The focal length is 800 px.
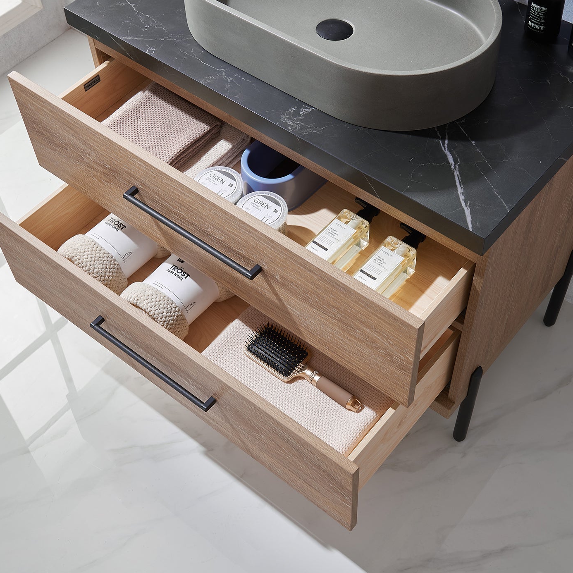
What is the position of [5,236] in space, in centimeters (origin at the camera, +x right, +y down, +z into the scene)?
(-49, -9, 139)

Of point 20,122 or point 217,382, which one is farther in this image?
point 20,122

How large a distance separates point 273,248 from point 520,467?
825mm

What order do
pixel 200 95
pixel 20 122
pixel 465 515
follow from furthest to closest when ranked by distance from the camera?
pixel 20 122, pixel 465 515, pixel 200 95

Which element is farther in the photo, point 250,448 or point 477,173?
point 250,448

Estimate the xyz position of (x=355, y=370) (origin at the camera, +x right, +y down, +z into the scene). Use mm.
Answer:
(102, 124, 1184)

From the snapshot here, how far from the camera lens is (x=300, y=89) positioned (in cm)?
122

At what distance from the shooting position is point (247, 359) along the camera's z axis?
1.37 m

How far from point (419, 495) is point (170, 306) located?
637 mm

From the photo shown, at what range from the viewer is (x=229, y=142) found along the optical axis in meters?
1.42

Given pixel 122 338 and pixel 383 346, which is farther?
pixel 122 338

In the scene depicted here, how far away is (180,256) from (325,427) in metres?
0.37

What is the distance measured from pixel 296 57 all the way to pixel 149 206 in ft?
1.07

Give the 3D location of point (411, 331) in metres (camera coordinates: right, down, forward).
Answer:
(0.16, 0.06, 1.00)

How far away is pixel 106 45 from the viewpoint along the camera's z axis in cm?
137

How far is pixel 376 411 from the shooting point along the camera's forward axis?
1297mm

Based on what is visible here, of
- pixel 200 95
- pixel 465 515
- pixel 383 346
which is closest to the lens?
pixel 383 346

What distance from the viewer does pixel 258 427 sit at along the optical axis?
4.05 feet

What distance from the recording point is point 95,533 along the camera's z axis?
1.55 metres

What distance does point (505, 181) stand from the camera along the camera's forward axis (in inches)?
43.9

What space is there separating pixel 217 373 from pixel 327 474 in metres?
0.22

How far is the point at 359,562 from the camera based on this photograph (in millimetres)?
1502

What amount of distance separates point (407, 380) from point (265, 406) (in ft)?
0.70
